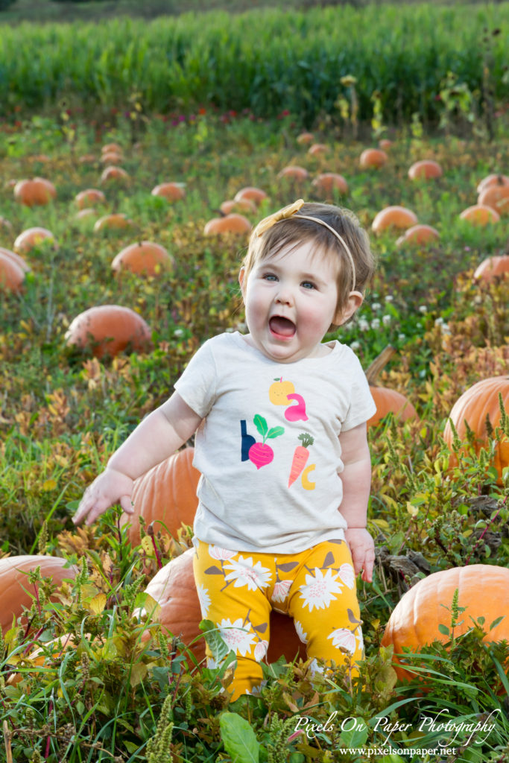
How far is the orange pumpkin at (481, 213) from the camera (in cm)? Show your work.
Edge pixels: (462, 211), (499, 220)
True size ≈ 36.0 cm
Size in the image = sqrt((499 - 462)^2 + (220 - 211)^2) = 38 px
Focal length ≈ 750 px
Distance = focal length * true size / size in the image = 750 * 36.0 / 38 = 710.5 cm
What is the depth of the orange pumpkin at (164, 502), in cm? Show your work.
Edge pixels: (192, 447), (133, 546)
True size ≈ 43.0 cm
Size in the image = sqrt((192 - 133)^2 + (546 - 447)^2) = 115 px
Distance = focal length * true size / size in the image = 750 * 43.0 / 115 = 280.4 cm
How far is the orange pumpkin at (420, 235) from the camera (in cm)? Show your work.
Edge pixels: (397, 239), (439, 237)
True size ≈ 37.2 cm
Size in the image = sqrt((439 - 397)^2 + (239 - 237)^2) = 42 px
Distance = focal length * true size / size in the image = 750 * 37.2 / 42 = 664.3 cm
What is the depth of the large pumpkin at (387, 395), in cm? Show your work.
Edge pixels: (390, 345), (403, 421)
True size ≈ 35.5 cm
Size in the image = sqrt((403 - 390)^2 + (421 - 345)^2) = 77 px
Distance = focal length * true size / size in the image = 750 * 35.5 / 77 = 345.8 cm
